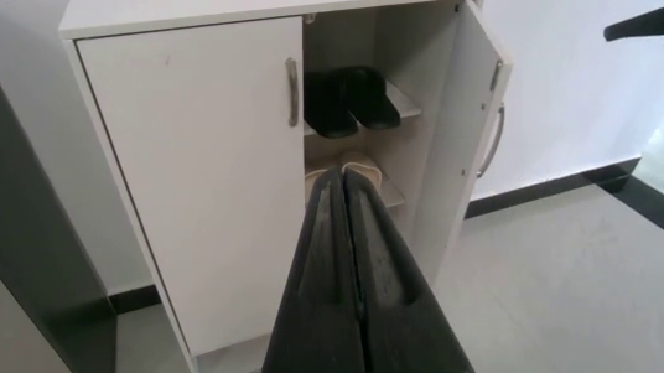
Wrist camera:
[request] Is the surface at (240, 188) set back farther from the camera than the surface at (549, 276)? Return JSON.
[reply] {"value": false}
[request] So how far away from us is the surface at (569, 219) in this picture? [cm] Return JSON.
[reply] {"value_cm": 134.4}
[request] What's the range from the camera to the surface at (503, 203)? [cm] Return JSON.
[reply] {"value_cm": 137.7}
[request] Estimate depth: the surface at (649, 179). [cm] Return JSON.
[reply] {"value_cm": 160.0}
